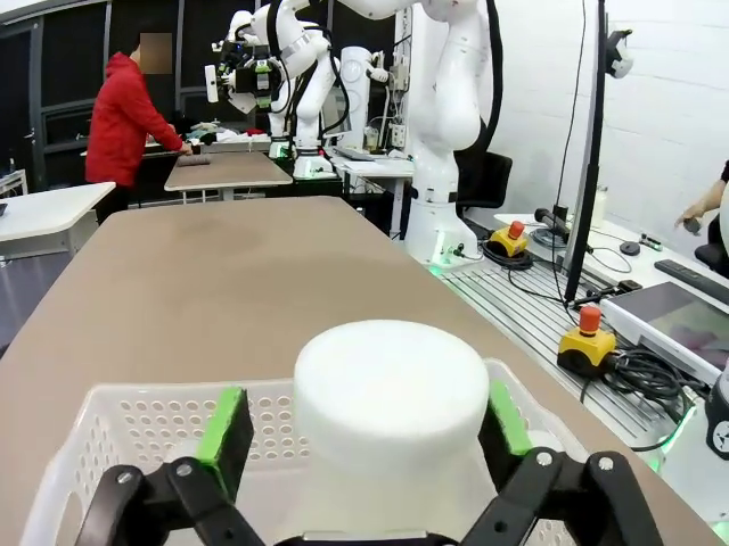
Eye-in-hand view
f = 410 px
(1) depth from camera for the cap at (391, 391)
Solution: 10.9 cm or so.
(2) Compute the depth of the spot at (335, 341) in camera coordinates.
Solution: The camera is 13.6 cm from the spot at (335, 341).
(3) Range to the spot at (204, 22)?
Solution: About 357.0 cm.
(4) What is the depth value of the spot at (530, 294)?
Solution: Estimated at 89.8 cm.
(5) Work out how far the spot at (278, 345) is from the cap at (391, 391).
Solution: About 32.6 cm, straight-line.
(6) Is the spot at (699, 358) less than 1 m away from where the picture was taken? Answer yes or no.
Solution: Yes.
